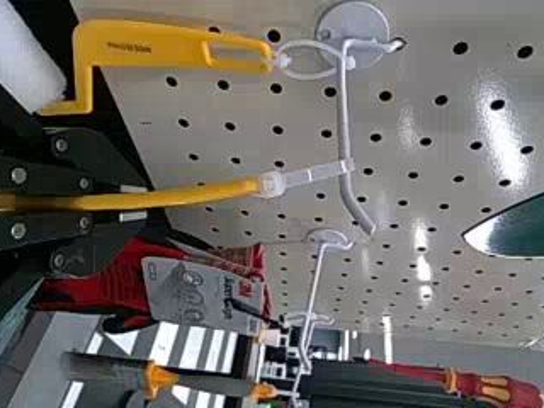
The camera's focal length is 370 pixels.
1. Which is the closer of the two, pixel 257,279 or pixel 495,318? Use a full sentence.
Weighing pixel 257,279 against pixel 495,318 for camera distance, the nearer is pixel 257,279.
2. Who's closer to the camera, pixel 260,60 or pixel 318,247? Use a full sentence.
Depth-wise, of pixel 260,60 and pixel 318,247, the nearer is pixel 260,60.
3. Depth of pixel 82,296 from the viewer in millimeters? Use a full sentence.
Pixel 82,296 is at a depth of 294 mm.
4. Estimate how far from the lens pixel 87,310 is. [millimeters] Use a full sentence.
Pixel 87,310 lies at roughly 309 mm from the camera.
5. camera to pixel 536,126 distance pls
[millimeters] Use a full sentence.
Pixel 536,126 sits 189 mm from the camera.
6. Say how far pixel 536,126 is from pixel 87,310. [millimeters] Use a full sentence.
Pixel 87,310 lies at a distance from pixel 536,126 of about 343 mm.
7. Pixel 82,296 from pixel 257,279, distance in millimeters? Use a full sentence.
Taking depth into account, pixel 82,296 and pixel 257,279 are 146 mm apart.
